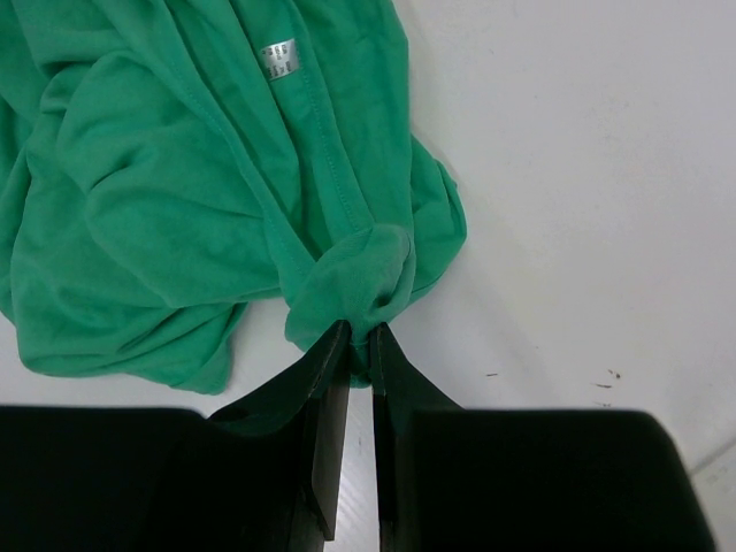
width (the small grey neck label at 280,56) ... 1.5 cm
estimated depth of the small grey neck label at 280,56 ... 20.8 cm
